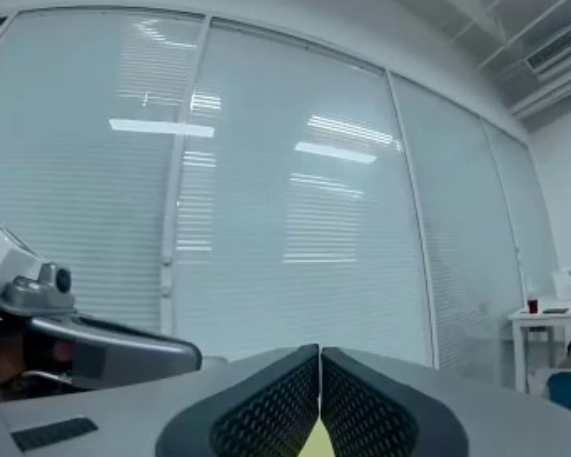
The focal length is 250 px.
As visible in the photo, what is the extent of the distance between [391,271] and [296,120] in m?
0.782

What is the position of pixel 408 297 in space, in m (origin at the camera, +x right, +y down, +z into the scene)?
(0.540, 0.315, 1.029)

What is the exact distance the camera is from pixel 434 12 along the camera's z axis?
1.651m

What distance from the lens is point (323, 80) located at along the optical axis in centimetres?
116.4

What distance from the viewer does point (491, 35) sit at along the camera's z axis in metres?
1.635

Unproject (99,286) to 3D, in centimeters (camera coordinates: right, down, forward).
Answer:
(-58.2, 17.8, 71.0)

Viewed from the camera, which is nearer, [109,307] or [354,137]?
[109,307]

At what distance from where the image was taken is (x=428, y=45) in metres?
1.627

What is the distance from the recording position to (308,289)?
91.1 centimetres

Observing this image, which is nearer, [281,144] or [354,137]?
[281,144]

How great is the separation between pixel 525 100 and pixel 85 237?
3593 millimetres

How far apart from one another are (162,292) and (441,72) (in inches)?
90.56

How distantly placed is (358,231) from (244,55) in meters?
0.963

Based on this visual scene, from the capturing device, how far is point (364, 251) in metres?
1.016

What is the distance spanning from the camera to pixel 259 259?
88.5cm

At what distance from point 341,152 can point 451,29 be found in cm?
220.6

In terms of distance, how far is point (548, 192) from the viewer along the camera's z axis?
5.953 ft

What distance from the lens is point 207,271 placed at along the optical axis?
826 mm

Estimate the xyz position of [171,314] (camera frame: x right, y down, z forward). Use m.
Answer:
(-0.358, 0.265, 0.752)

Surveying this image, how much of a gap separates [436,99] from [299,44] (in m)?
1.040

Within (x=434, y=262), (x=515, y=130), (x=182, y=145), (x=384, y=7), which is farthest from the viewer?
(x=515, y=130)

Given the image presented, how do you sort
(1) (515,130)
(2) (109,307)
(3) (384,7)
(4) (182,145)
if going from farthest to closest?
(1) (515,130) > (3) (384,7) > (4) (182,145) > (2) (109,307)

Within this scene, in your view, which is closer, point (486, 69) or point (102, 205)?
point (102, 205)
